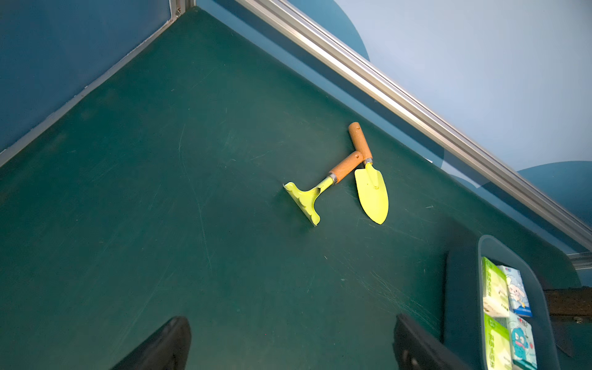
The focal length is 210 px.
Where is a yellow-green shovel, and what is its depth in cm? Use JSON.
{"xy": [373, 194], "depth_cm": 35.4}
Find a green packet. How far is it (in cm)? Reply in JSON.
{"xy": [498, 357], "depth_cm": 27.8}
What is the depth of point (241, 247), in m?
0.25
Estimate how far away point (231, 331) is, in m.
0.22
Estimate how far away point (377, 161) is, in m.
0.40
